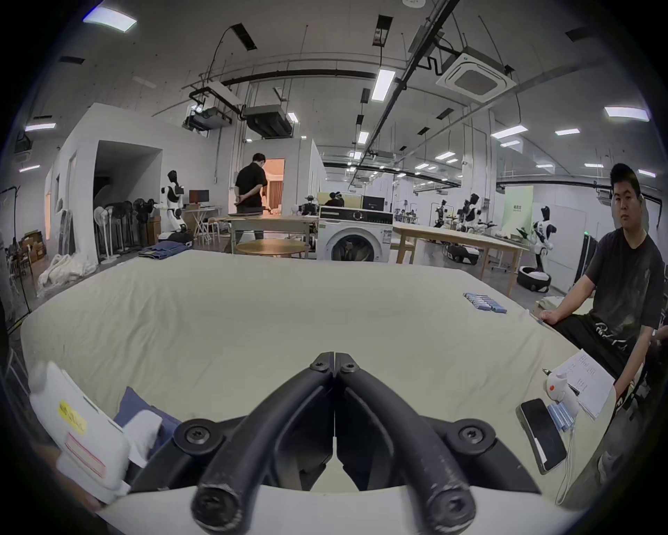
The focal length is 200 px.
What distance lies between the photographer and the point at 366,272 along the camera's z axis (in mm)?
887

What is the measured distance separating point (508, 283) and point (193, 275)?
4.295 meters

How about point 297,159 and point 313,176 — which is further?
point 313,176

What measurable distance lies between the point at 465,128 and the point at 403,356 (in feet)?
25.792

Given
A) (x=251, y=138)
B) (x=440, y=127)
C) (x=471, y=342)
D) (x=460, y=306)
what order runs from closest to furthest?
(x=471, y=342) < (x=460, y=306) < (x=251, y=138) < (x=440, y=127)

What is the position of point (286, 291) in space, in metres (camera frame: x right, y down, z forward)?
(-0.155, 0.076, 0.632)

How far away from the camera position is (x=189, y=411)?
18.5 centimetres

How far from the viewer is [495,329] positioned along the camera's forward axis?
0.445 m

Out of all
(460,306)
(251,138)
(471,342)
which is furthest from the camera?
(251,138)

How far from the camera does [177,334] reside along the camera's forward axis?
33.4 centimetres

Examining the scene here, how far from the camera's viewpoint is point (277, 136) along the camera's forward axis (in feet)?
17.290

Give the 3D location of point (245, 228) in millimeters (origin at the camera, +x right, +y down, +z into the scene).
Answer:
(-778, -347, 1609)

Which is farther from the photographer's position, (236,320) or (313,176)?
(313,176)

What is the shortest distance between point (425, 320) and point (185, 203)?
596.9 centimetres

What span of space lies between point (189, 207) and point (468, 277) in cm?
581.9

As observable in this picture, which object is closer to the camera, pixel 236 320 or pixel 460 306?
pixel 236 320

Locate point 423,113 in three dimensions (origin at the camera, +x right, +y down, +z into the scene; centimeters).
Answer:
(354.3, -605.8, 570.9)

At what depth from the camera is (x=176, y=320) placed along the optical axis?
380 mm

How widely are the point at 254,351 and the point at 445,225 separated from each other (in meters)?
6.942

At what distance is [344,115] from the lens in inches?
268.46

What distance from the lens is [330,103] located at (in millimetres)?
5921

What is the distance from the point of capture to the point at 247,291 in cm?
59.4

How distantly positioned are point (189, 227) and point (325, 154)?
6.338 m
